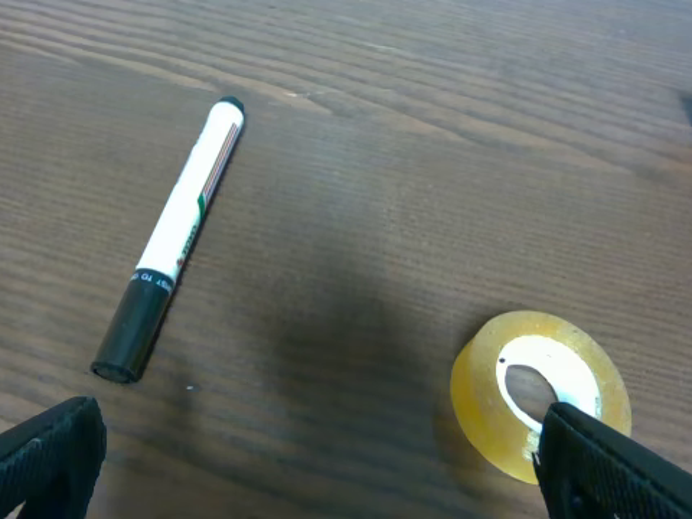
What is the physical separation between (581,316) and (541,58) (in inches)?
7.19

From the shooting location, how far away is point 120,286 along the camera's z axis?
0.176 meters

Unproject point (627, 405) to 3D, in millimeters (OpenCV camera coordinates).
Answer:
(94, 49, 161)

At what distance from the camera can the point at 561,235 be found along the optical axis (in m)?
0.222

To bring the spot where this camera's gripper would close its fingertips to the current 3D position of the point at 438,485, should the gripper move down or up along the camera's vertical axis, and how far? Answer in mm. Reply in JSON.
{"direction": "down", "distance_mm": 40}

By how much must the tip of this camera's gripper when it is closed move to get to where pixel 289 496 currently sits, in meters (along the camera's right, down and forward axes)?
(-0.011, 0.041, 0.051)

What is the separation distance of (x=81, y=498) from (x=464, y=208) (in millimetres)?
187

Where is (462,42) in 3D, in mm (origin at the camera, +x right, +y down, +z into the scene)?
(73, -137, 299)

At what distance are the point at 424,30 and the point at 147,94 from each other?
0.579 feet

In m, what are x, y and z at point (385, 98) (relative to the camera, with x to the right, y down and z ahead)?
(0.021, -0.088, 0.258)

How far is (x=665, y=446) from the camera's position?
174 mm

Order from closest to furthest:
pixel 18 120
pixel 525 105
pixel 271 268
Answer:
1. pixel 271 268
2. pixel 18 120
3. pixel 525 105

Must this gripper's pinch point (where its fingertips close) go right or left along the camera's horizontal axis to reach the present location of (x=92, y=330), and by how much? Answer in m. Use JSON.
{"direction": "left", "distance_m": 0.085}

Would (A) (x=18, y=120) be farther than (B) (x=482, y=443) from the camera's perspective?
Yes

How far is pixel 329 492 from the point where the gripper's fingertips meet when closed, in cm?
6.7

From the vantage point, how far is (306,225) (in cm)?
20.4

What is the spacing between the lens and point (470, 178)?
0.234 meters

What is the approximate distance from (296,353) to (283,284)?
0.030 m

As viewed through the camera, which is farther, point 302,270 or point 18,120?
point 18,120

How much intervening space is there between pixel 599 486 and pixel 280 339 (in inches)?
4.59

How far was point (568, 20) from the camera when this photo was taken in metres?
0.331

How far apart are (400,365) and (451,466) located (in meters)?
0.038

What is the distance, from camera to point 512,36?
0.310 metres

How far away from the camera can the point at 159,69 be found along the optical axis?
0.246m

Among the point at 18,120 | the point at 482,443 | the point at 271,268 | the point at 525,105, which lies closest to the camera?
the point at 482,443

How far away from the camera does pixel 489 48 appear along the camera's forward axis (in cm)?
29.9
